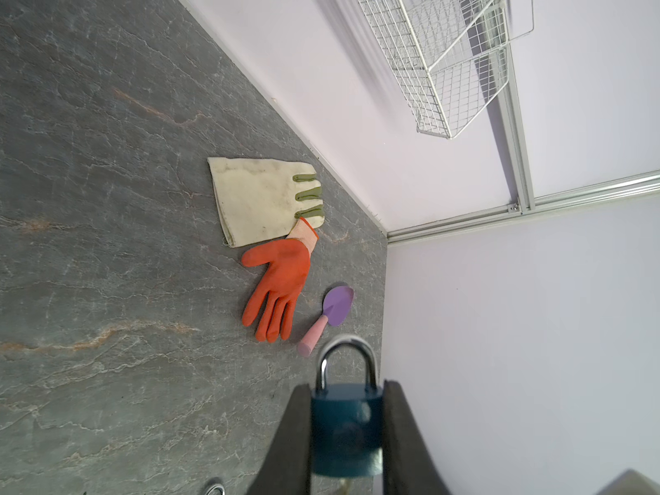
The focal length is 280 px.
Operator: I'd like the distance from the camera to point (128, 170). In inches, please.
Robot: 13.1 inches
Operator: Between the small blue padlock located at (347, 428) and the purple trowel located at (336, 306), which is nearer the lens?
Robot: The small blue padlock
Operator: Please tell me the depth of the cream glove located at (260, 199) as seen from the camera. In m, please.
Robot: 0.476 meters
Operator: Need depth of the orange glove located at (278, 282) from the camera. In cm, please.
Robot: 46.3 centimeters
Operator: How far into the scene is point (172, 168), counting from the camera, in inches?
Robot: 14.8 inches
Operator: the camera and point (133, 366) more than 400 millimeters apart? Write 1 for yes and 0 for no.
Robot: 0
